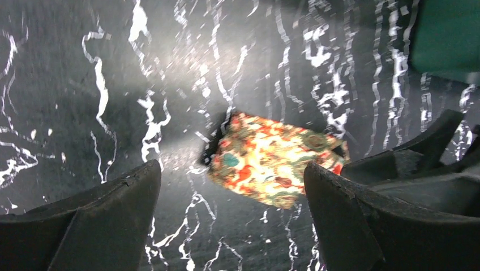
**Question:** Tell me how much farther the gripper must advance to line up with the cloth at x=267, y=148. Use centimeters.
**Answer:** 4.7 centimeters

**Question:** hmm, the cloth... left of my hand or right?
**Answer:** right

